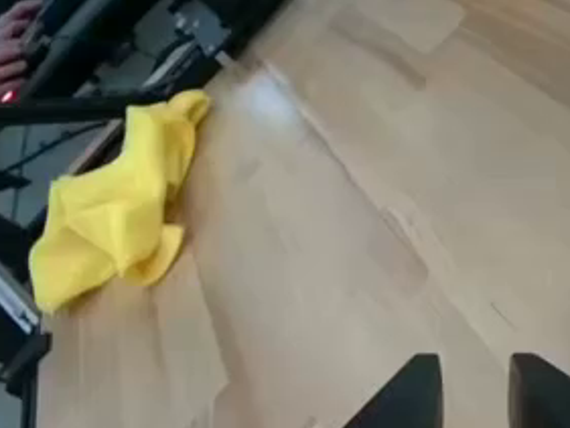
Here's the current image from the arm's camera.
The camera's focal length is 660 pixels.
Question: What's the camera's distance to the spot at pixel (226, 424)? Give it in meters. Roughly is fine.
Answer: 0.39 m

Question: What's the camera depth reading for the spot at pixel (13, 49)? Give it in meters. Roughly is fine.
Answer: 1.16 m

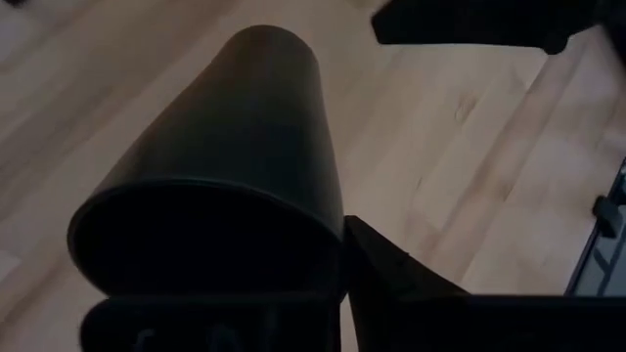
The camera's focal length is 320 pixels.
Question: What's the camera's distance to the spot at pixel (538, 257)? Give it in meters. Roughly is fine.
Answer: 0.33 m

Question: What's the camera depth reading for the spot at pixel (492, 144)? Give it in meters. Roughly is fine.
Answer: 0.30 m

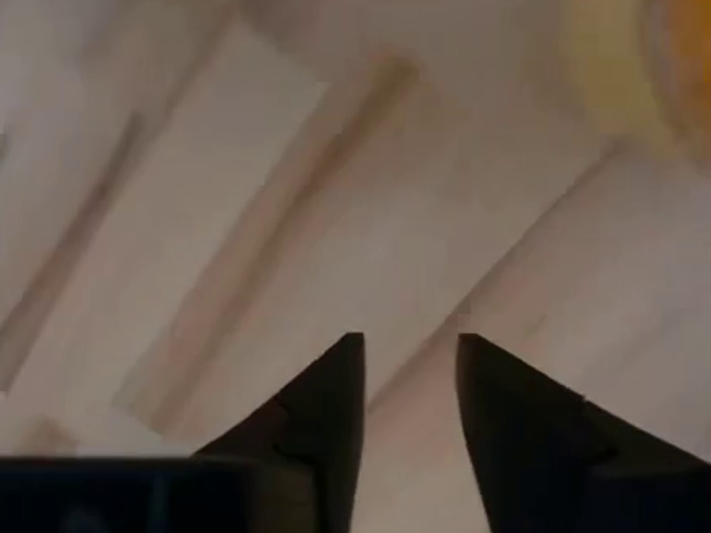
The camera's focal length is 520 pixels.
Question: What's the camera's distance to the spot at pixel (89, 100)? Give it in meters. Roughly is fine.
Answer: 0.19 m

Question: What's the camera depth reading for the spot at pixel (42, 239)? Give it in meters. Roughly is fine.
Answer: 0.21 m

